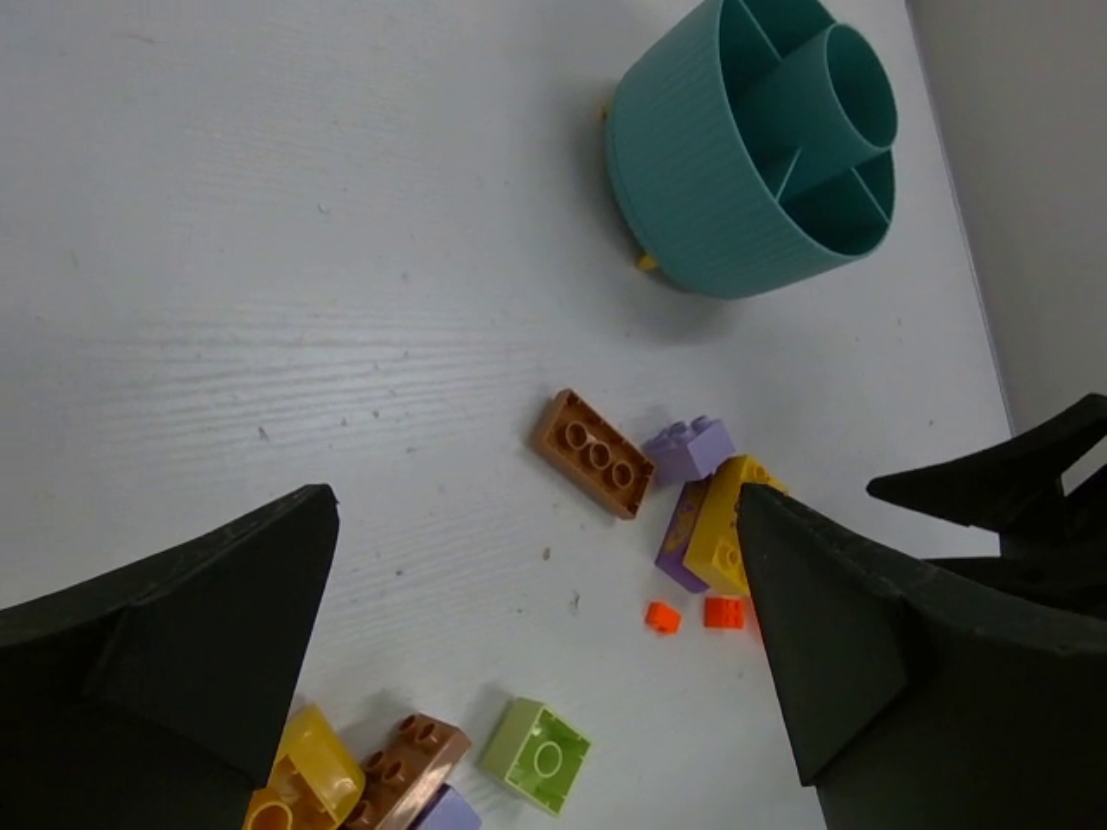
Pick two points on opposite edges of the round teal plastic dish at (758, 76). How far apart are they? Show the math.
Real size ≈ 13.2 cm
Opposite edges: (607, 149), (889, 149)
Size in the image = 889 − 607 = 282 px
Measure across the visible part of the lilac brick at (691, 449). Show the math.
Real size ≈ 4.1 cm
Opposite edges: (656, 464), (729, 434)
Size in the image = √((729 − 656)² + (464 − 434)²) = 79 px
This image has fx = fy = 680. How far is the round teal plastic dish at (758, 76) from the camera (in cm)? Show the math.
Depth = focal length × real size ÷ size in the image = 680 × 13.2 ÷ 282 = 31.8 cm
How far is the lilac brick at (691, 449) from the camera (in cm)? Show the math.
Depth = focal length × real size ÷ size in the image = 680 × 4.1 ÷ 79 = 35.3 cm
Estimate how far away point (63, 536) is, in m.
0.203
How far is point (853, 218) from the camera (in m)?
0.361
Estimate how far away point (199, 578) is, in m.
0.096
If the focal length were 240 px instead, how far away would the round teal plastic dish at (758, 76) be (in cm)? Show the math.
Depth = focal length × real size ÷ size in the image = 240 × 13.2 ÷ 282 = 11.2 cm
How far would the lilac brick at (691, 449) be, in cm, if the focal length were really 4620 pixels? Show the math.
Depth = focal length × real size ÷ size in the image = 4620 × 4.1 ÷ 79 = 239.8 cm
